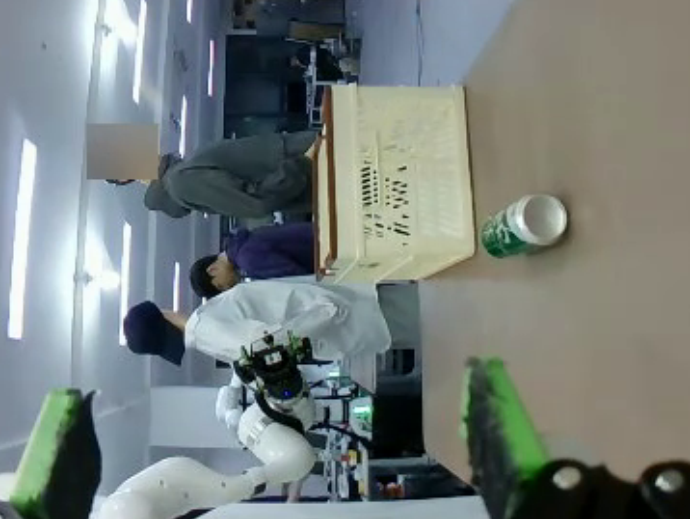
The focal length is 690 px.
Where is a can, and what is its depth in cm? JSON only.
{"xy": [529, 226], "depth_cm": 62.7}
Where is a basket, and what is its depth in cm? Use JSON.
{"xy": [396, 222], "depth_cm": 94.3}
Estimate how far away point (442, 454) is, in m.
1.092
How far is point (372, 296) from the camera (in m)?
2.212
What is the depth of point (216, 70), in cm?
633.5
